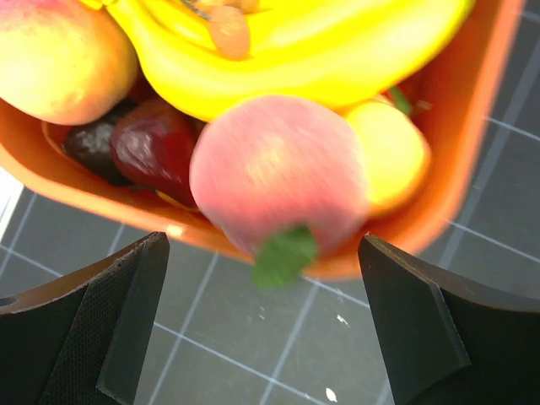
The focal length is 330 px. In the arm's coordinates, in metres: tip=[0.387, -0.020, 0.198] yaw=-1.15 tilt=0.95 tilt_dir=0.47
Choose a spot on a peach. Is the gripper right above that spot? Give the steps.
Peach: at (276, 164)
Going straight down, the gripper lands at: (263, 244)
Offset right in the image: about 0.007 m
Offset up in the image: about 0.030 m
Image right, in the arm's axes = (cos(yaw), sin(yaw)) = (cos(-1.15), sin(-1.15)) = (0.408, -0.913)
Image up, in the arm's axes = (-sin(yaw), cos(yaw)) = (0.913, 0.408)
Move = offset right * image right + offset up * image up = 0.007 * (0.408, -0.913) + 0.030 * (0.913, 0.408) = (0.030, 0.006) m
New position = tip + move = (0.387, -0.020) + (0.030, 0.006) = (0.417, -0.014) m
Length of the move = sqrt(0.030^2 + 0.006^2) = 0.031 m
Lined up (within 0.02 m)? 0.031 >= 0.02, so no
